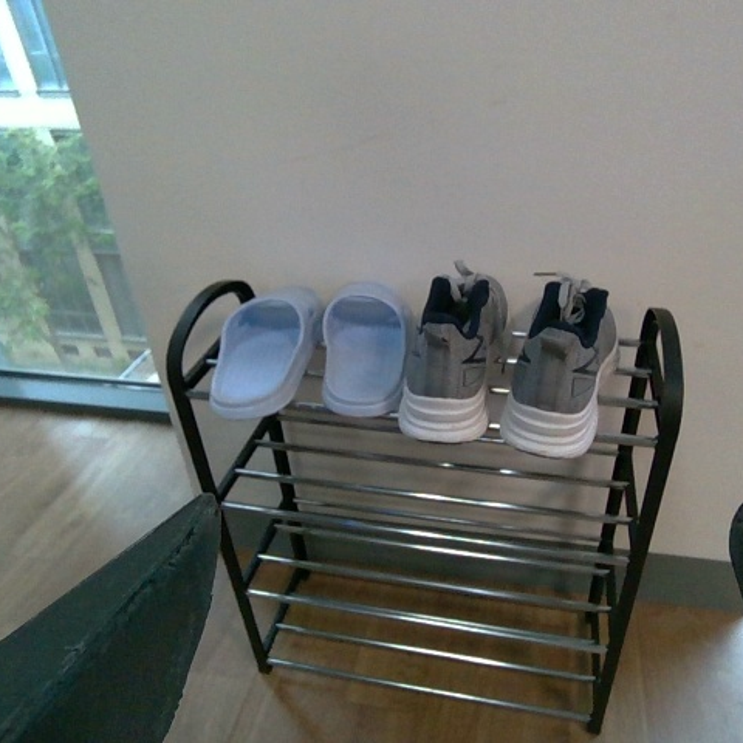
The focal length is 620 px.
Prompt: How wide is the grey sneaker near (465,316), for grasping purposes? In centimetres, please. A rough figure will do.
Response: 6 centimetres

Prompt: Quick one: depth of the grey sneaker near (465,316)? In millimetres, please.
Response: 535 millimetres

